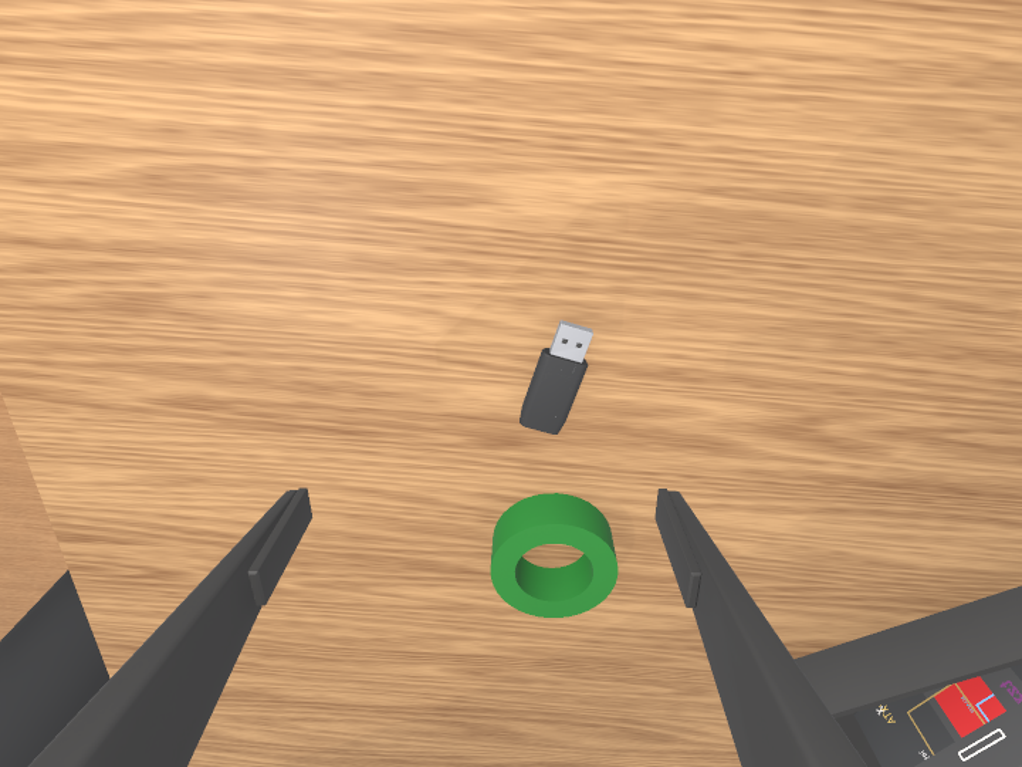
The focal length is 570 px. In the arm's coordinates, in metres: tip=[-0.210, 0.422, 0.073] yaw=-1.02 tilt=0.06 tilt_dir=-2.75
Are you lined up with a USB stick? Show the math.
USB stick: at (557, 379)
Spot straight below the gripper: (494, 384)
Gap right in the image ≈ 0.022 m
Gap up in the image ≈ 0.005 m
Image right, in the arm's axes = (cos(yaw), sin(yaw)) = (cos(-1.02), sin(-1.02)) = (0.523, -0.852)
Image up, in the arm's axes = (-sin(yaw), cos(yaw)) = (0.852, 0.523)
Move = gap right × image right + gap up × image up = 0.022 × (0.523, -0.852) + 0.005 × (0.852, 0.523) = (0.016, -0.016) m
Goal = tip + move = (-0.210, 0.422) + (0.016, -0.016) = (-0.194, 0.406) m
Length of the move = √(0.016² + (-0.016)²) = 0.023 m
Lined up (within 0.02 m)? 0.023 ≥ 0.02, so no
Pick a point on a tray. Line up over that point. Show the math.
Tray: at (916, 659)
Spot straight below the gripper: (494, 384)
Gap right in the image ≈ 0.184 m
Gap up in the image ≈ -0.128 m
Image right, in the arm's axes = (cos(yaw), sin(yaw)) = (cos(-1.02), sin(-1.02)) = (0.523, -0.852)
Image up, in the arm's axes = (-sin(yaw), cos(yaw)) = (0.852, 0.523)
Move = gap right × image right + gap up × image up = 0.184 × (0.523, -0.852) + (-0.128) × (0.852, 0.523) = (-0.013, -0.224) m
Goal = tip + move = (-0.210, 0.422) + (-0.013, -0.224) = (-0.223, 0.198) m
Length of the move = √((-0.013)² + (-0.224)²) = 0.224 m
Lined up to begin with (within 0.02 m)? 0.224 ≥ 0.02, so no
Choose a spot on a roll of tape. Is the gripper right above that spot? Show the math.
Roll of tape: at (561, 581)
Spot straight below the gripper: (494, 384)
Gap right in the image ≈ 0.026 m
Gap up in the image ≈ -0.093 m
Image right, in the arm's axes = (cos(yaw), sin(yaw)) = (cos(-1.02), sin(-1.02)) = (0.523, -0.852)
Image up, in the arm's axes = (-sin(yaw), cos(yaw)) = (0.852, 0.523)
Move = gap right × image right + gap up × image up = 0.026 × (0.523, -0.852) + (-0.093) × (0.852, 0.523) = (-0.066, -0.071) m
Goal = tip + move = (-0.210, 0.422) + (-0.066, -0.071) = (-0.276, 0.351) m
Length of the move = √((-0.066)² + (-0.071)²) = 0.097 m
Lined up (within 0.02 m)? 0.097 ≥ 0.02, so no
